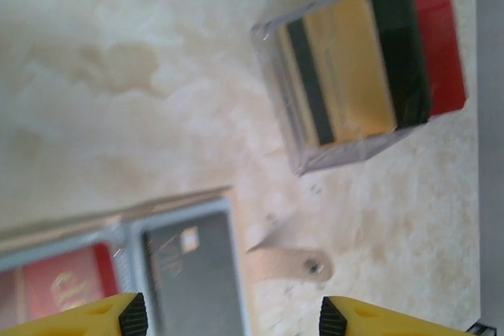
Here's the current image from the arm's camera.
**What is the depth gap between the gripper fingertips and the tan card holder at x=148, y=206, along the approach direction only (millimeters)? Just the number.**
78

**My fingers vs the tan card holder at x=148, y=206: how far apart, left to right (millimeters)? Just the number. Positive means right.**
-44

